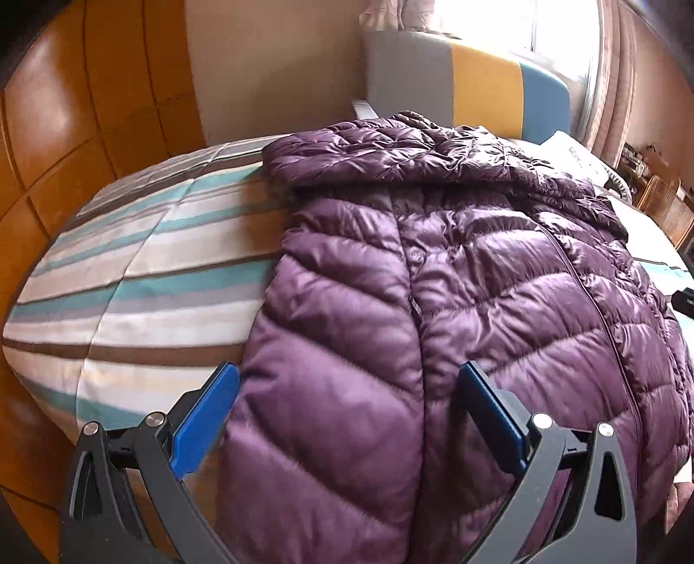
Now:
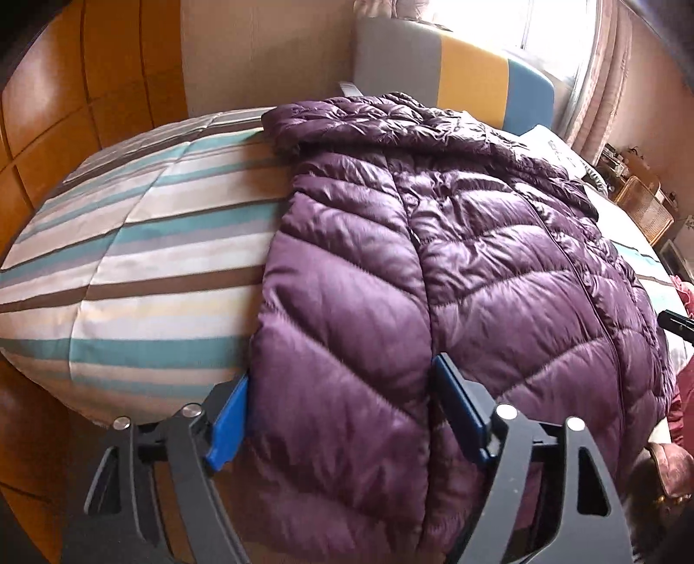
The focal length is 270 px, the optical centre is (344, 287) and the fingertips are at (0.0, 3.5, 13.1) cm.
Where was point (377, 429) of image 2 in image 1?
[347, 536]
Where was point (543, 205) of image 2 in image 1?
[571, 240]
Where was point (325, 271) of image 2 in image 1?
[301, 372]
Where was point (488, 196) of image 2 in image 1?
[507, 240]
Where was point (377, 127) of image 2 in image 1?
[379, 162]
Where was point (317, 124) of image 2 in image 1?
[312, 163]
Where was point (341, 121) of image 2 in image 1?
[341, 155]
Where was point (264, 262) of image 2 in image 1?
[245, 344]
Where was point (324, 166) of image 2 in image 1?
[318, 218]
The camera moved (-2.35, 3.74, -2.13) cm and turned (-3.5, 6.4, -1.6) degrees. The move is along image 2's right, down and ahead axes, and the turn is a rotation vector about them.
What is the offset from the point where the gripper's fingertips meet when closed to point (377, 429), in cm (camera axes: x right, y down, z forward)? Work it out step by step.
In image 1: (347, 536)
Lens distortion: too large to triangulate
Depth by eye ~ 9.5 cm
Right of the camera ~ 1.3 cm
Down from the camera ~ 5.6 cm
From the fingertips = (right, down, depth) - fingertips = (1.3, 5.6, 9.5) - (0.0, 3.5, 13.1) = (1.3, 2.1, -3.6) cm
Would the fingertips close on that exact spot? maybe
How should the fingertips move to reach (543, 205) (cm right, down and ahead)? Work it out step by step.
In image 1: (571, 240)
Lens distortion: too large to triangulate
Depth by eye ~ 21.5 cm
Right of the camera ~ 20.9 cm
Down from the camera ~ -8.6 cm
From the fingertips = (right, down, depth) - fingertips = (20.9, -8.6, 21.5) - (0.0, 3.5, 13.1) = (20.9, -12.1, 8.4) cm
Would the fingertips close on that exact spot? no
